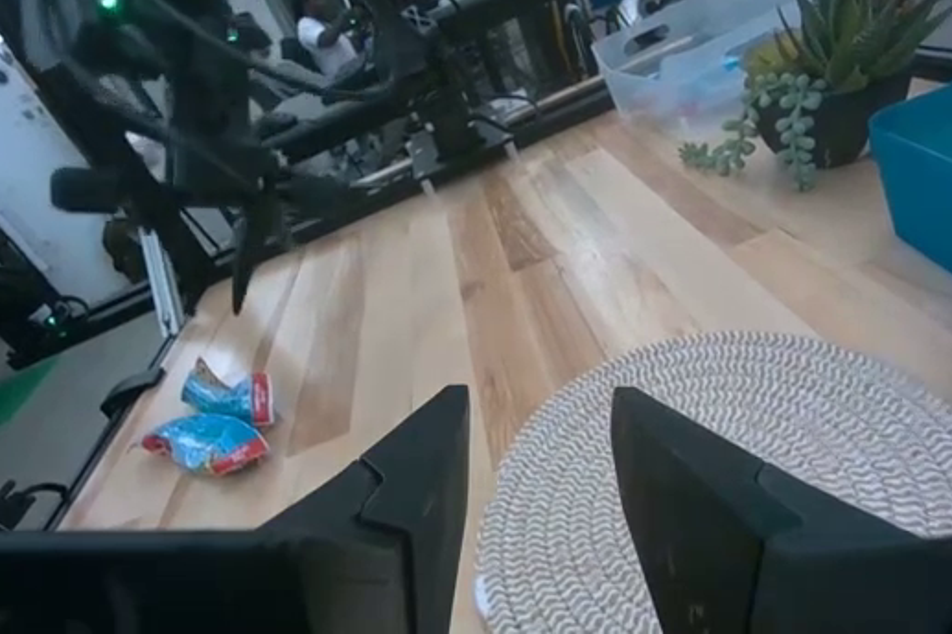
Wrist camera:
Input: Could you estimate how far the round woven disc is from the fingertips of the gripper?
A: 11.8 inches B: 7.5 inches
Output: B
